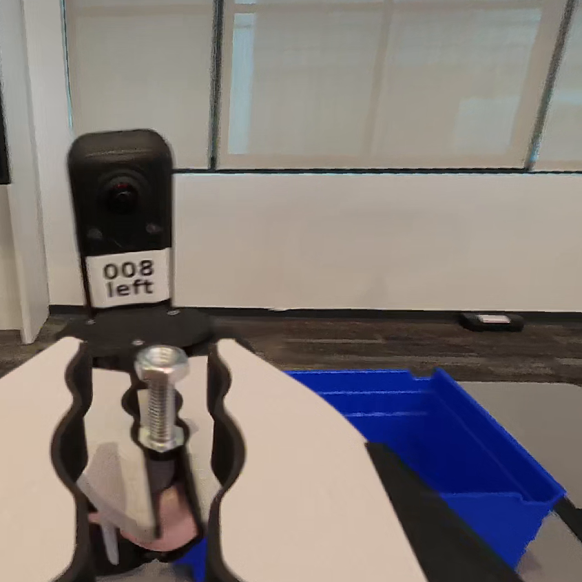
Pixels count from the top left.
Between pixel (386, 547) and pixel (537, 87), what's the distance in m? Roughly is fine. It's about 3.4 m.
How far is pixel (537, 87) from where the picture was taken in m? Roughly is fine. Close to 3.1 m.
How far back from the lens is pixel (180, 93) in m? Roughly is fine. The depth is 2.8 m.
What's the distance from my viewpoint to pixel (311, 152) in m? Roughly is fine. Around 3.0 m.
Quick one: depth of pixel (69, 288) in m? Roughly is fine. Depth: 2.9 m.
